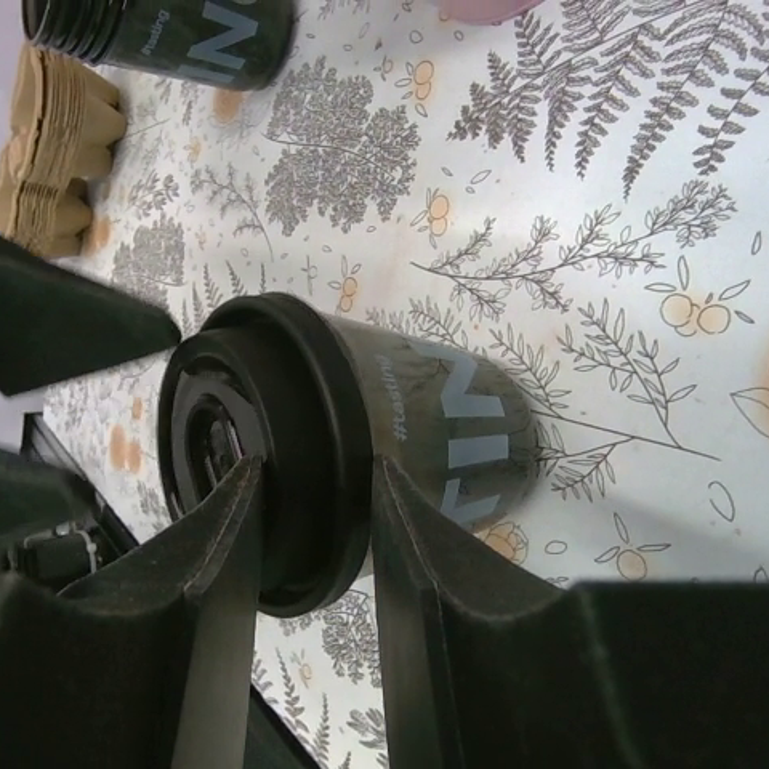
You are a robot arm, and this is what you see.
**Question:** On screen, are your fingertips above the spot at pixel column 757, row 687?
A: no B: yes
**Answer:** B

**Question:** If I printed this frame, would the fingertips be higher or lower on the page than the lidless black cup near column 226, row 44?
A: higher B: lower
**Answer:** B

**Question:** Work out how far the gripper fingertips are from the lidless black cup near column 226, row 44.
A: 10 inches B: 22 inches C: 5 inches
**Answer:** A

